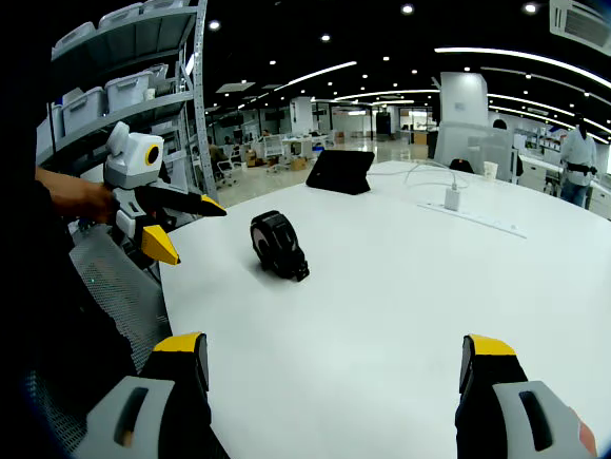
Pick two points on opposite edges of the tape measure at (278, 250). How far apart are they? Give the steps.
Physical span ≈ 9.9 cm
Edges: (263, 213), (289, 278)
Span in pixels = sqrt((289 - 263)^2 + (278 - 213)^2) = 70 px
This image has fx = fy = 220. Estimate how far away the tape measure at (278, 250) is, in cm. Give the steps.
Distance from the camera = focal length * physical span / span in pixels = 220 * 9.9 / 70 = 31.1 cm
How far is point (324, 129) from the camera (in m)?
5.106
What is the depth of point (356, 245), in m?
0.382
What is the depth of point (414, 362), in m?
0.177
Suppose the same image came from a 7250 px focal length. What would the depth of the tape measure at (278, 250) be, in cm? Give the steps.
Distance from the camera = focal length * physical span / span in pixels = 7250 * 9.9 / 70 = 1025.4 cm
